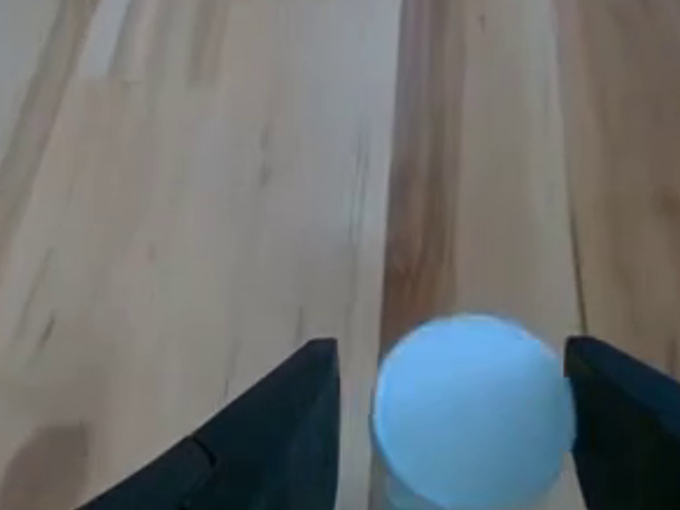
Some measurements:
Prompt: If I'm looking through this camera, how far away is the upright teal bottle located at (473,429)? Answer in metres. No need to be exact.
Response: Estimated at 0.10 metres.

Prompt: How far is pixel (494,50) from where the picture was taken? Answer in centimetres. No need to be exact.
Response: 21 centimetres from the camera.

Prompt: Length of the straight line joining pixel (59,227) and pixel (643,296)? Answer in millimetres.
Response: About 140 millimetres apart.

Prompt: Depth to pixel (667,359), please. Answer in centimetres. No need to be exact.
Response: 16 centimetres, roughly.

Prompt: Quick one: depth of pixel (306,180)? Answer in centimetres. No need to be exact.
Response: Approximately 19 centimetres.

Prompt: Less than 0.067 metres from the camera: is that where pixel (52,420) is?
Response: No.

